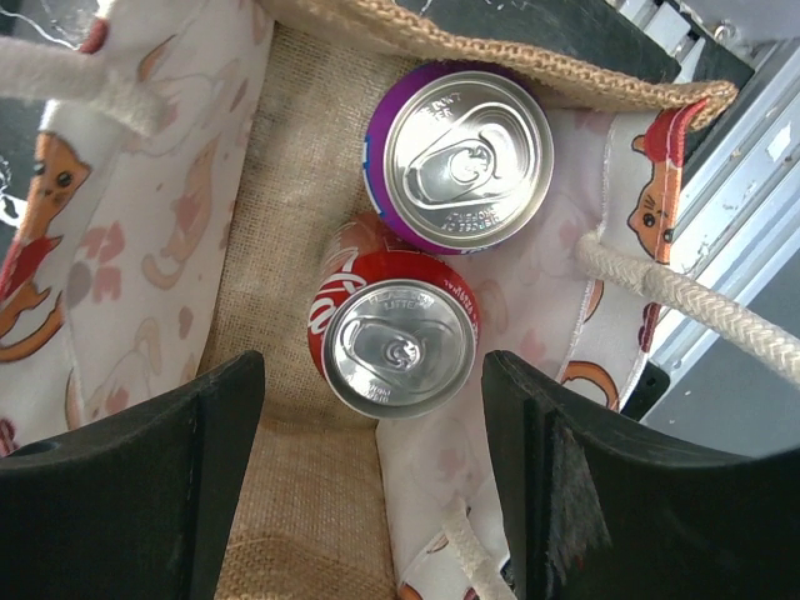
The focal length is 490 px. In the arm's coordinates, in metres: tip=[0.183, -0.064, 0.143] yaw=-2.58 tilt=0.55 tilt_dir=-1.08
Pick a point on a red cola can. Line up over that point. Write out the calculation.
Red cola can: at (393, 318)
Going straight down, the gripper lands at: (373, 335)
Error right in the picture ~ 0.007 m
Error up in the picture ~ 0.005 m
Picture right, in the arm's axes = (cos(yaw), sin(yaw)) = (cos(-2.58), sin(-2.58)) = (-0.846, -0.533)
Picture up, in the arm's axes = (-sin(yaw), cos(yaw)) = (0.533, -0.846)
Move = error right * picture right + error up * picture up = 0.007 * (-0.846, -0.533) + 0.005 * (0.533, -0.846) = (-0.003, -0.008) m
Target = tip + move = (0.183, -0.064) + (-0.003, -0.008) = (0.180, -0.072) m
Length of the move = sqrt((-0.003)**2 + (-0.008)**2) = 0.009 m
Lined up before moving (within 0.02 m)? 0.009 < 0.02, so yes
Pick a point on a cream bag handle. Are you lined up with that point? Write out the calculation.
Cream bag handle: at (38, 71)
Going straight down, the gripper lands at: (373, 335)
Error right in the picture ~ -0.061 m
Error up in the picture ~ 0.075 m
Picture right, in the arm's axes = (cos(yaw), sin(yaw)) = (cos(-2.58), sin(-2.58)) = (-0.846, -0.533)
Picture up, in the arm's axes = (-sin(yaw), cos(yaw)) = (0.533, -0.846)
Move = error right * picture right + error up * picture up = -0.061 * (-0.846, -0.533) + 0.075 * (0.533, -0.846) = (0.092, -0.031) m
Target = tip + move = (0.183, -0.064) + (0.092, -0.031) = (0.275, -0.095) m
Length of the move = sqrt(0.092**2 + (-0.031)**2) = 0.097 m
Lined up (within 0.02 m)? 0.097 >= 0.02, so no
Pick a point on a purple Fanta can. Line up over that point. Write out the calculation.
Purple Fanta can: at (459, 140)
Going straight down, the gripper lands at: (373, 335)
Error right in the picture ~ 0.026 m
Error up in the picture ~ 0.063 m
Picture right, in the arm's axes = (cos(yaw), sin(yaw)) = (cos(-2.58), sin(-2.58)) = (-0.846, -0.533)
Picture up, in the arm's axes = (-sin(yaw), cos(yaw)) = (0.533, -0.846)
Move = error right * picture right + error up * picture up = 0.026 * (-0.846, -0.533) + 0.063 * (0.533, -0.846) = (0.012, -0.067) m
Target = tip + move = (0.183, -0.064) + (0.012, -0.067) = (0.195, -0.131) m
Length of the move = sqrt(0.012**2 + (-0.067)**2) = 0.068 m
Lined up before moving (within 0.02 m)? 0.068 >= 0.02, so no
